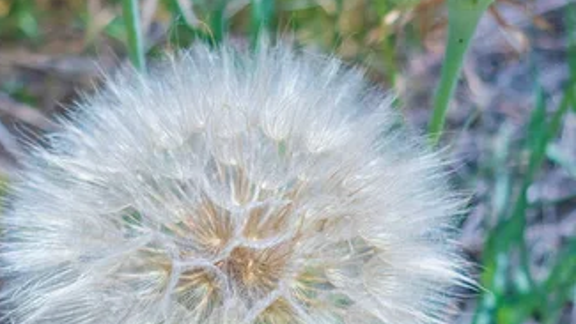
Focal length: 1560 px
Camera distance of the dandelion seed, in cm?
30.2cm
